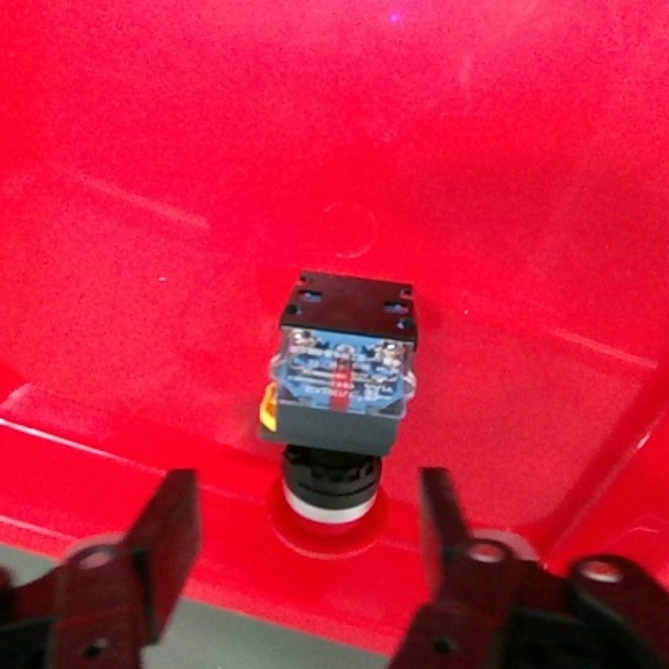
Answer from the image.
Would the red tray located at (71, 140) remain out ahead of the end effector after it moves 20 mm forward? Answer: No.
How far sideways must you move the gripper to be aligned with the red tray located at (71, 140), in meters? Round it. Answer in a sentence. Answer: The lateral offset of the red tray located at (71, 140) from the gripper fingertips is 0.06 m to the left.
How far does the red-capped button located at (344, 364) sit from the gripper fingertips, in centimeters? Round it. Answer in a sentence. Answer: From the fingertips, the distance to the red-capped button located at (344, 364) comes to 5 cm.
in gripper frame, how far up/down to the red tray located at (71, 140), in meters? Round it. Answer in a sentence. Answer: The up/down offset of the red tray located at (71, 140) from the tool axis, in the gripper's own frame, is 0.10 m up.
